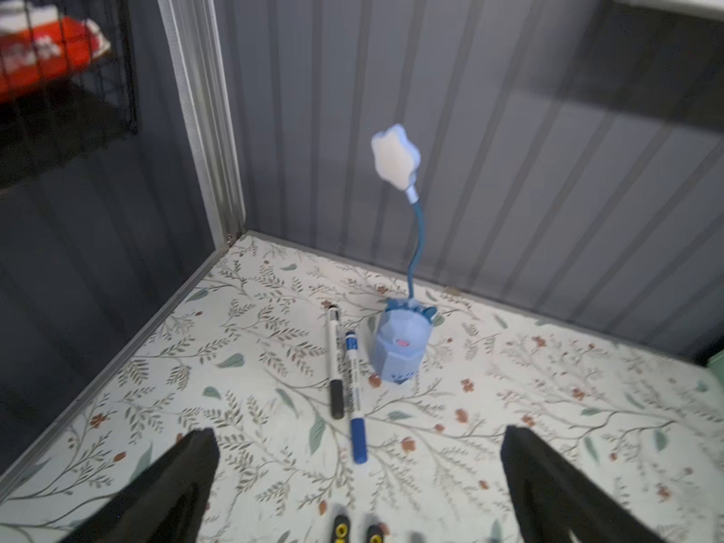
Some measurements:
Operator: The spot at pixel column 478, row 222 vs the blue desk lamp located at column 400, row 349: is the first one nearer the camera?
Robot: No
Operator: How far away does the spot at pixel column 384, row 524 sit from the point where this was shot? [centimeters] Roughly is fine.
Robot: Around 27 centimeters.
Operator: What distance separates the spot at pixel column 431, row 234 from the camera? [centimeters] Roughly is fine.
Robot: 47 centimeters from the camera.
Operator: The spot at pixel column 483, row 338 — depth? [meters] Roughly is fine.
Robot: I'd estimate 0.43 meters.
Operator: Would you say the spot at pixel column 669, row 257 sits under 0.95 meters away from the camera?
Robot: Yes
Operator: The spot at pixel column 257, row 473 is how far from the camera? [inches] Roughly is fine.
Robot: The spot at pixel column 257, row 473 sits about 11 inches away.
